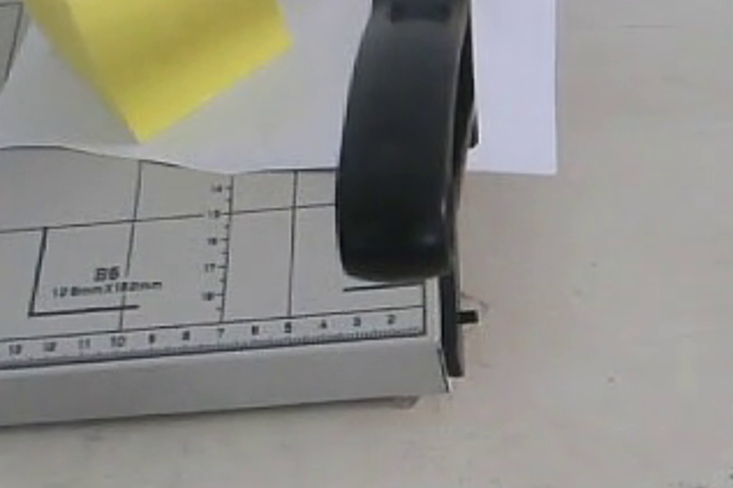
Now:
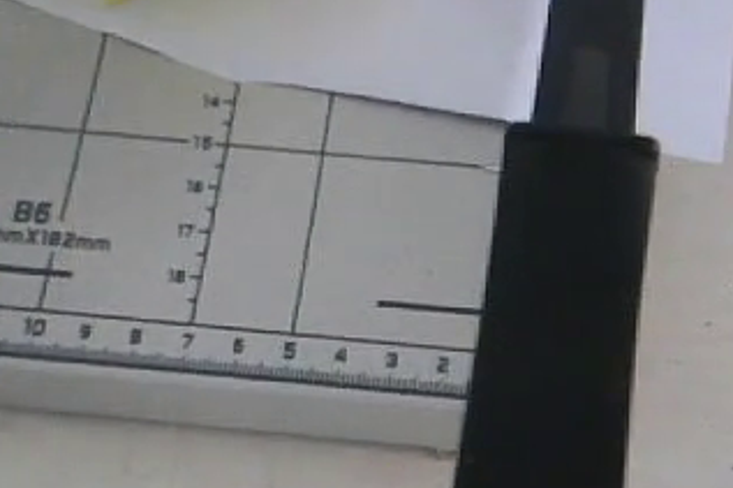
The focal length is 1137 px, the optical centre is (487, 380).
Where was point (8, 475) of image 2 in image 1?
[103, 468]
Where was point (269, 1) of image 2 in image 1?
[247, 123]
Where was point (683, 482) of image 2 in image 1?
[575, 393]
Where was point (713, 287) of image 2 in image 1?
[577, 268]
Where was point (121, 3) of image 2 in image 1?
[149, 140]
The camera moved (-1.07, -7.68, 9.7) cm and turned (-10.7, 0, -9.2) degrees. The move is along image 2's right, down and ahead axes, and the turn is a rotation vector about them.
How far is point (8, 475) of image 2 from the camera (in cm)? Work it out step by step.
Same point in image 1: (103, 468)
Lens distortion: small
Corrected for the turn = (103, 468) rotated by (10.7, 0, 9.2) degrees = (108, 193)
Shift in y = 193 - 475 = -282 px
Pixels from centre = 193 - 380 = -187 px
Depth = (focal length * move down - pixels from centre * move ahead) / shift = (1137 * (-7.68) - (-187) * 9.7) / (-282) = (-8732.16 - (-1813.9)) / (-282) = -6918.26 / (-282) = 24.5 cm
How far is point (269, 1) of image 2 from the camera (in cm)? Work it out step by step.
Same point in image 1: (247, 123)
Lens distortion: small
Corrected for the turn = (247, 123) rotated by (10.7, 0, 9.2) degrees = (296, -151)
Shift in y = -151 - 1 = -152 px
Pixels from centre = -151 - 380 = -531 px
Depth = (focal length * move down - pixels from centre * move ahead) / shift = (1137 * (-7.68) - (-531) * 9.7) / (-152) = (-8732.16 - (-5150.7)) / (-152) = -3581.46 / (-152) = 23.6 cm
